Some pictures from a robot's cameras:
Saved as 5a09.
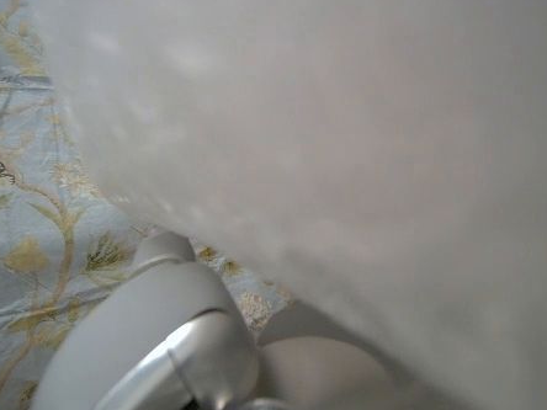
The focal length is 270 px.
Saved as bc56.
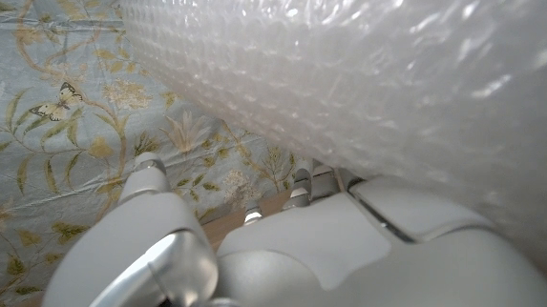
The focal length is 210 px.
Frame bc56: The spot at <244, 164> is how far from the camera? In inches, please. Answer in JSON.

{"value_in": 24.6}

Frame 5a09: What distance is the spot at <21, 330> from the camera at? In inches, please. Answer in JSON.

{"value_in": 15.2}

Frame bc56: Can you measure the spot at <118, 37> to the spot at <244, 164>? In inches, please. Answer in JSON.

{"value_in": 16.8}

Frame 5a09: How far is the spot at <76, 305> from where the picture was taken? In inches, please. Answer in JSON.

{"value_in": 16.4}

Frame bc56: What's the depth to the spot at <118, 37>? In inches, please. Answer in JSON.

{"value_in": 19.0}

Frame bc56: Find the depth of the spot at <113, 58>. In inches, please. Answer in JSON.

{"value_in": 18.5}

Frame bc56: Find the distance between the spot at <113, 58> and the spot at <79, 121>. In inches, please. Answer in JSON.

{"value_in": 6.3}

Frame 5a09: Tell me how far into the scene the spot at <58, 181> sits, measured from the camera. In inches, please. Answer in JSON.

{"value_in": 17.9}

